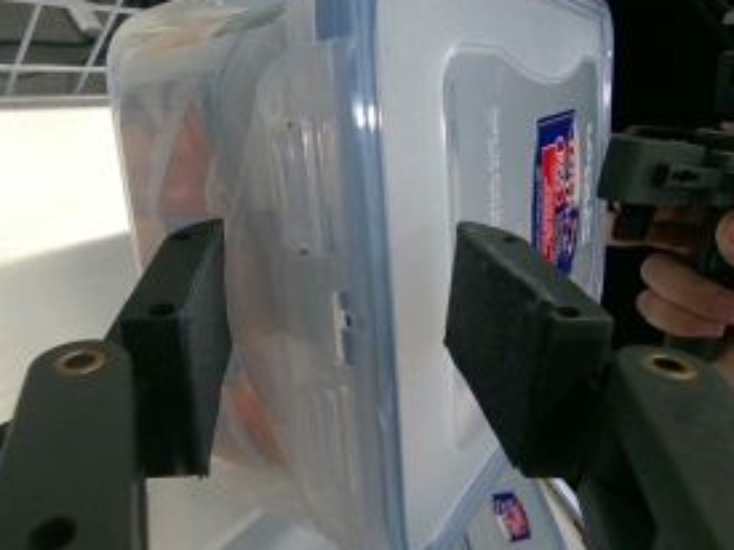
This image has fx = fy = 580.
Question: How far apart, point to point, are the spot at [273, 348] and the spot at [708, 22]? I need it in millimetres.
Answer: Around 1146 mm, point to point.

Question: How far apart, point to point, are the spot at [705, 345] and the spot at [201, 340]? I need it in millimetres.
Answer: Around 282 mm, point to point.

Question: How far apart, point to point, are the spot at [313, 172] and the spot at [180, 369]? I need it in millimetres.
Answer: Around 48 mm, point to point.

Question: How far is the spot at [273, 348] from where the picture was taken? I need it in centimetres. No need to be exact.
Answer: About 14 cm from the camera.

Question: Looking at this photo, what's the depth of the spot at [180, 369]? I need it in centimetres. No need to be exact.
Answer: The camera is 8 cm from the spot at [180, 369].

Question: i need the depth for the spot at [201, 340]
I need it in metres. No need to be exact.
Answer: Roughly 0.09 m from the viewpoint.

